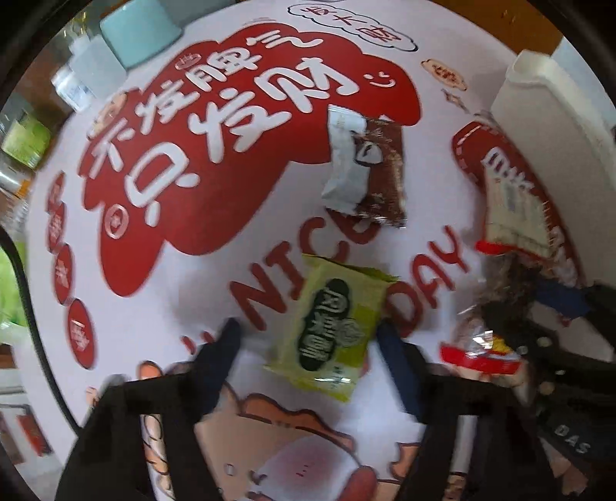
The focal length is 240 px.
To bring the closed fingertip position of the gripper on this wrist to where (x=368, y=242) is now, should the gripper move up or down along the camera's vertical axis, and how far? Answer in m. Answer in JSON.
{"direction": "up", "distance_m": 0.045}

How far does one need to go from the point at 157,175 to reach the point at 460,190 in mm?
225

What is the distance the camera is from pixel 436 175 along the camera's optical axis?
0.139m

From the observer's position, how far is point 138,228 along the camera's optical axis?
14.1 cm

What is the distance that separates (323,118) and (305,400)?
7.33 inches

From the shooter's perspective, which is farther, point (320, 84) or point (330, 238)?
point (320, 84)

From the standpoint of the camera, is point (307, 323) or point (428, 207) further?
point (428, 207)

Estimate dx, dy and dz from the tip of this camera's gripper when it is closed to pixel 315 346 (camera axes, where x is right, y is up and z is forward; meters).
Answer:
(0.005, -0.005, -0.025)

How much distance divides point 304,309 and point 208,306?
6.0 centimetres

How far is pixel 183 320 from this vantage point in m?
0.128

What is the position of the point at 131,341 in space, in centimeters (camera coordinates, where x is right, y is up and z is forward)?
(-12.2, -5.6, 12.6)

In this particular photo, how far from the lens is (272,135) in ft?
0.489

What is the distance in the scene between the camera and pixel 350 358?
105 millimetres

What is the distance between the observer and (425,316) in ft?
0.403

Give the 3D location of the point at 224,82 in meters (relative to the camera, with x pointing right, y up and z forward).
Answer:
(-0.077, 0.168, 0.166)

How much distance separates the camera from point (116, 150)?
0.526 feet

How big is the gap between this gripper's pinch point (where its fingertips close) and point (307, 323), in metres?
0.024

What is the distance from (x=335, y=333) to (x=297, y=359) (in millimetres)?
22

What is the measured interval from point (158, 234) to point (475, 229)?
0.712 ft

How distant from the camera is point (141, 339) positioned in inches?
4.98

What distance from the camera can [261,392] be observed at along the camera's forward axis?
0.390 feet

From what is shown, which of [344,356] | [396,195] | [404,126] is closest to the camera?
[344,356]

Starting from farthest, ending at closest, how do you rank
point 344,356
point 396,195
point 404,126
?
point 404,126
point 396,195
point 344,356

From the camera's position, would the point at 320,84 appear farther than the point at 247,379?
Yes

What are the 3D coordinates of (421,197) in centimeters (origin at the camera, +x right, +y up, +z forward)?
(7.4, 4.1, 13.6)

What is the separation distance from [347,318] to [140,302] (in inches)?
5.28

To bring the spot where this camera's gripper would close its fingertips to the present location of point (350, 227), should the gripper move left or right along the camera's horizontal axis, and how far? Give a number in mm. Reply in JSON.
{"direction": "right", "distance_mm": 26}
